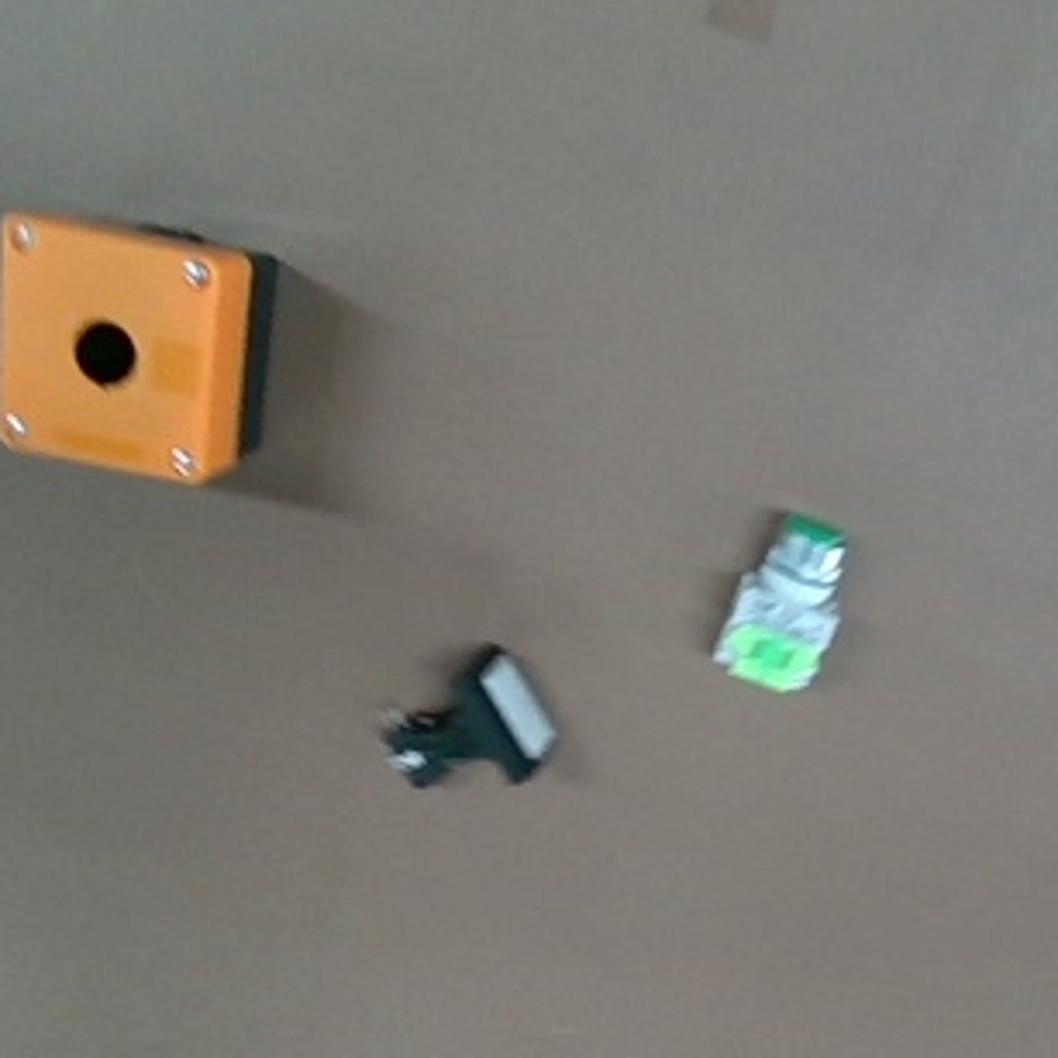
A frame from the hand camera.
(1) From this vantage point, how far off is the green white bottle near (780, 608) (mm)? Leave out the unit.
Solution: 515
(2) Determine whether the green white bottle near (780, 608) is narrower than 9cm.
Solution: Yep
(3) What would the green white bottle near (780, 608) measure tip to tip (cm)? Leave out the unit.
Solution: 6.8
